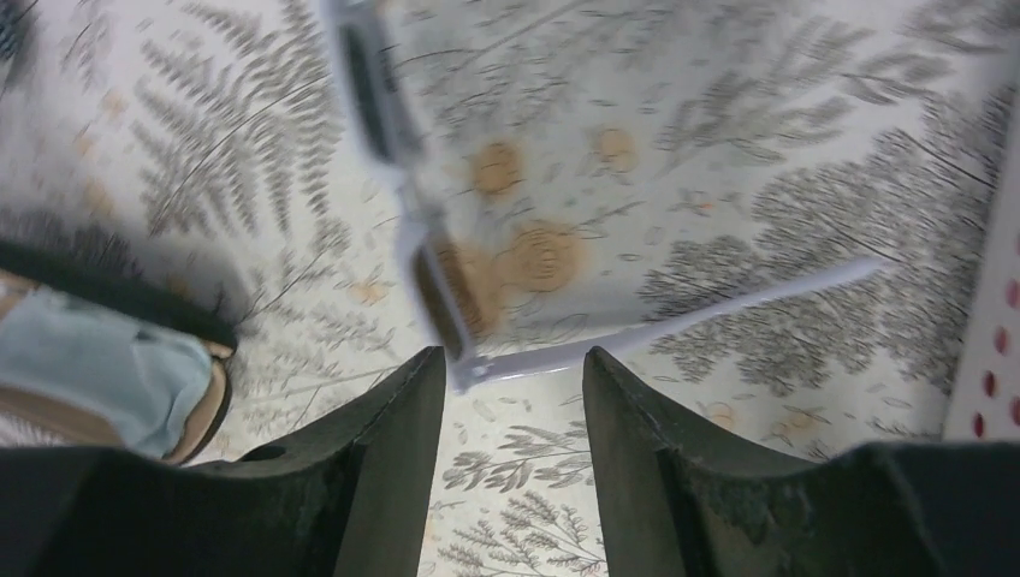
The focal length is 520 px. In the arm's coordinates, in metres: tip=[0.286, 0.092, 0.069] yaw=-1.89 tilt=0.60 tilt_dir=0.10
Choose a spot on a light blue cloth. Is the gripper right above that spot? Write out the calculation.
Light blue cloth: pixel (96, 360)
Where the gripper would land: (558, 286)
Gap right in the image ≈ -0.237 m
Gap up in the image ≈ -0.052 m
Image right, in the arm's axes = (cos(yaw), sin(yaw)) = (cos(-1.89), sin(-1.89)) = (-0.314, -0.949)
Image up, in the arm's axes = (-sin(yaw), cos(yaw)) = (0.949, -0.314)
Move = gap right * image right + gap up * image up = -0.237 * (-0.314, -0.949) + (-0.052) * (0.949, -0.314) = (0.025, 0.241) m
New position = tip + move = (0.286, 0.092) + (0.025, 0.241) = (0.311, 0.333) m
Distance to move = sqrt(0.025^2 + 0.241^2) = 0.242 m
Lined up (within 0.02 m)? 0.242 >= 0.02, so no
